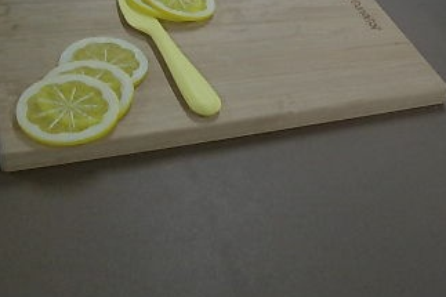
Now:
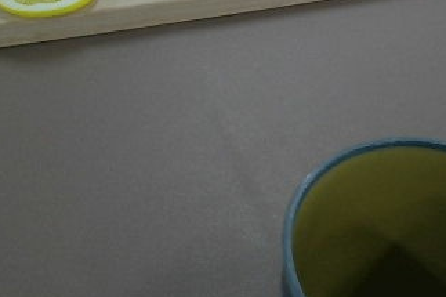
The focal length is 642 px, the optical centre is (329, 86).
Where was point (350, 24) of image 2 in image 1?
[340, 151]
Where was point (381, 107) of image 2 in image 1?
[370, 241]
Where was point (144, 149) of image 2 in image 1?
[162, 285]
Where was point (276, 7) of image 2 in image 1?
[274, 131]
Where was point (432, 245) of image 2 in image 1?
out of view
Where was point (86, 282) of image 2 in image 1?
out of view
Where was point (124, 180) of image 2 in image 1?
out of view
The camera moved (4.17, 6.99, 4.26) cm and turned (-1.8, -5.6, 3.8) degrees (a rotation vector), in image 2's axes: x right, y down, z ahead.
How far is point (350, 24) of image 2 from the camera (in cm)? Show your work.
Match in image 1: (340, 151)
Lens distortion: small
Corrected for the turn = (340, 151) rotated by (1.8, 5.6, -3.8) degrees = (407, 128)
Shift in y = 128 − 24 = 104 px
Pixels from centre = 128 − 86 = 42 px
Depth = (focal length × move down − pixels from centre × move ahead) / shift = (642 × 6.99 − 42 × 4.26) / 104 = (4487.58 − 178.92) / 104 = 4308.66 / 104 = 41.4 cm
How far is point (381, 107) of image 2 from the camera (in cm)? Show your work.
Match in image 1: (370, 241)
Lens distortion: small
Corrected for the turn = (370, 241) rotated by (1.8, 5.6, -3.8) degrees = (443, 216)
Shift in y = 216 − 107 = 109 px
Pixels from centre = 216 − 86 = 130 px
Depth = (focal length × move down − pixels from centre × move ahead) / shift = (642 × 6.99 − 130 × 4.26) / 109 = (4487.58 − 553.8) / 109 = 3933.78 / 109 = 36.1 cm
